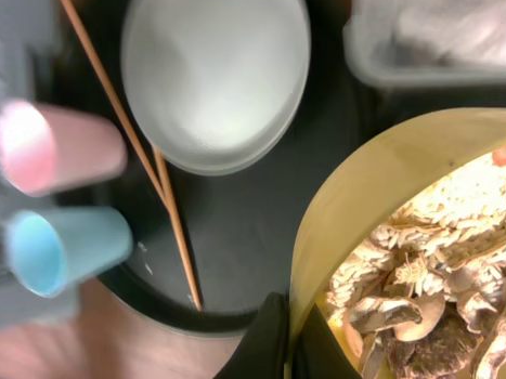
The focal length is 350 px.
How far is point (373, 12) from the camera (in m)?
0.169
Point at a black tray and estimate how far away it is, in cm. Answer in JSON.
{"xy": [243, 207], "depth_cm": 31.7}
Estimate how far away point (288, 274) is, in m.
0.305
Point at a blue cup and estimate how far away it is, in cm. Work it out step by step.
Pixel: (67, 243)
Endpoints: (66, 208), (70, 285)
Size in pixels = sqrt((70 - 66)**2 + (285 - 208)**2) = 77 px
Actual size ~ 7.1 cm
Distance = focal length * actual size / size in pixels = 350 * 7.1 / 77 = 32.3 cm
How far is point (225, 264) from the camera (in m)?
0.332
